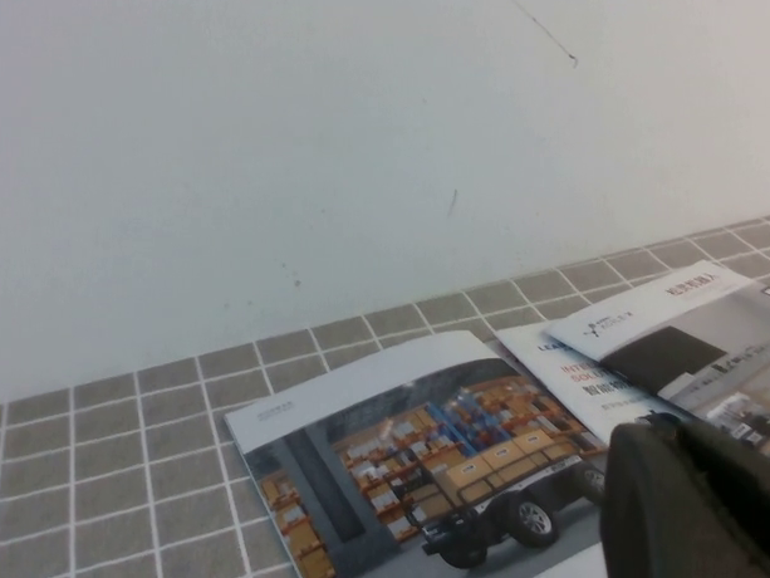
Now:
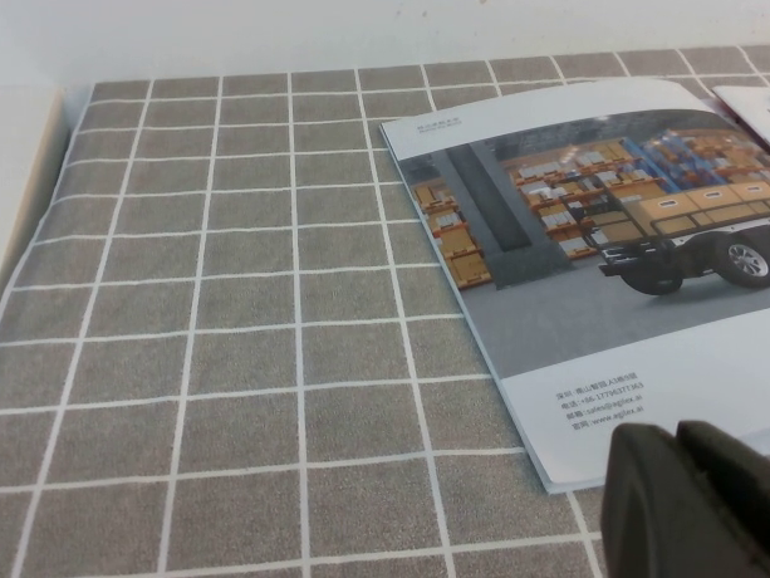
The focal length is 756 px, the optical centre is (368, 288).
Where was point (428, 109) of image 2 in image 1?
[266, 391]
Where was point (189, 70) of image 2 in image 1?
[40, 387]
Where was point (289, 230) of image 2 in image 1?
[152, 554]
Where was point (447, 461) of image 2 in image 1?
out of view
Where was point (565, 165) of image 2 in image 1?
[384, 440]
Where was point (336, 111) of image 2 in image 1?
[182, 406]
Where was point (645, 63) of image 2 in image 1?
[440, 310]
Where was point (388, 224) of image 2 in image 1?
[242, 527]
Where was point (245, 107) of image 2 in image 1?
[98, 418]
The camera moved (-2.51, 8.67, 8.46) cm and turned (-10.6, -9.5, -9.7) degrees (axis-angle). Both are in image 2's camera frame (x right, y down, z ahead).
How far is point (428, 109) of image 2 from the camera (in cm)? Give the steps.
In image 1: (266, 391)
Lens distortion: small
Without the rotation = (266, 391) rotated by (10.6, 9.5, 9.7) degrees = (388, 243)
Shift in y = 243 - 109 = 134 px
Pixels from centre = 243 - 288 = -45 px
Depth = (focal length × move down - pixels from centre × move ahead) / shift = (756 × 8.67 - (-45) × 8.46) / 134 = (6554.52 - (-380.7)) / 134 = 6935.22 / 134 = 51.8 cm
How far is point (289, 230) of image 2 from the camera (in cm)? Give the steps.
In image 1: (152, 554)
Lens distortion: small
Without the rotation = (152, 554) rotated by (10.6, 9.5, 9.7) degrees = (262, 372)
Shift in y = 372 - 230 = 142 px
Pixels from centre = 372 - 288 = 84 px
Depth = (focal length × move down - pixels from centre × move ahead) / shift = (756 × 8.67 - 84 × 8.46) / 142 = (6554.52 - 710.64) / 142 = 5843.88 / 142 = 41.2 cm
